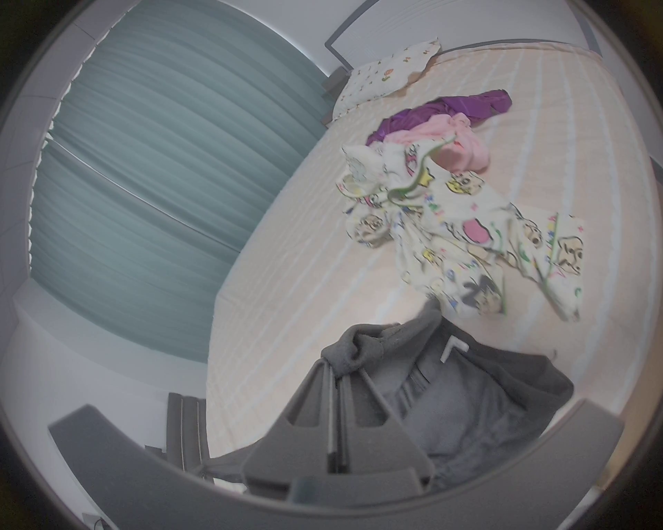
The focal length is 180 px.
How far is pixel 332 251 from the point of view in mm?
396

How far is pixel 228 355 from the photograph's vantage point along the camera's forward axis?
23.23 inches

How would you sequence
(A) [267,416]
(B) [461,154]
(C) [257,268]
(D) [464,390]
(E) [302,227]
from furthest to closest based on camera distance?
(C) [257,268] → (E) [302,227] → (A) [267,416] → (B) [461,154] → (D) [464,390]

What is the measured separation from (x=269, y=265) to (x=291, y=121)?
1.289 m

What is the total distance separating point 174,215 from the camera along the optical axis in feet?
3.615

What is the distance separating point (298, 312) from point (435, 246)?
0.304m

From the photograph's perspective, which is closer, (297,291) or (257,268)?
(297,291)

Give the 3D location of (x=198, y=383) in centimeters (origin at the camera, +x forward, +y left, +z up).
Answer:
(157.1, 156.7, -139.3)

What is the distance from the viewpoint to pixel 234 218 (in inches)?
52.85

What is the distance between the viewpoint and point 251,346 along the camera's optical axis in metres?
0.478

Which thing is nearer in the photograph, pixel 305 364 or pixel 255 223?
pixel 305 364

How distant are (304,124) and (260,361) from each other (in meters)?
1.638

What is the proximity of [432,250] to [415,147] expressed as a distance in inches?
4.97

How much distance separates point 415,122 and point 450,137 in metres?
0.159

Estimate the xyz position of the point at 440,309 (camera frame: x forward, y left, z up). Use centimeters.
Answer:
(19.0, -13.0, -5.3)

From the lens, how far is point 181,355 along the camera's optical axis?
162.4 centimetres

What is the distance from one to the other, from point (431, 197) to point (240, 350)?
0.650 meters

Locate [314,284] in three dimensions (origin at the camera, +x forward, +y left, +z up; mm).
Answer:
(389, 36, -42)

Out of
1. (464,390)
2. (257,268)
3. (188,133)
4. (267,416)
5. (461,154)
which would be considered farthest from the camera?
(188,133)

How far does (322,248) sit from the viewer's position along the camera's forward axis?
1.411ft

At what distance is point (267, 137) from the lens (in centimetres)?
116.9

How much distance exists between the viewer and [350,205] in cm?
32.5
